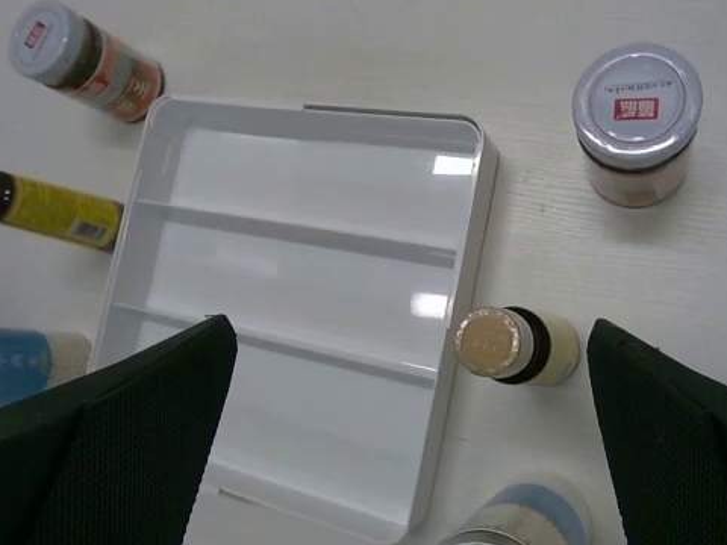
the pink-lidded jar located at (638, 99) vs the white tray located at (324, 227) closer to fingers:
The pink-lidded jar
